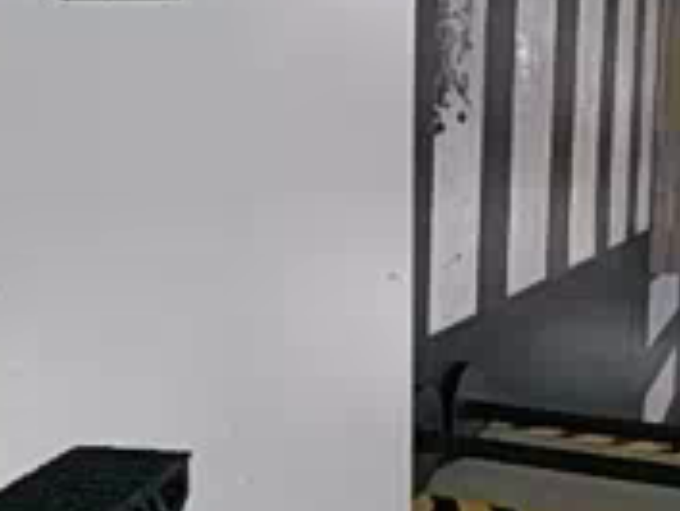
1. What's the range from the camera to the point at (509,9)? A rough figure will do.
2.9 m.
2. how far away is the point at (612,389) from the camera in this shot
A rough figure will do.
5.2 m.
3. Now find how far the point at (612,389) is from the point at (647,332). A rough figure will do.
1.4 m.
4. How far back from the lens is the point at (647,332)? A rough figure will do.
6.4 m.
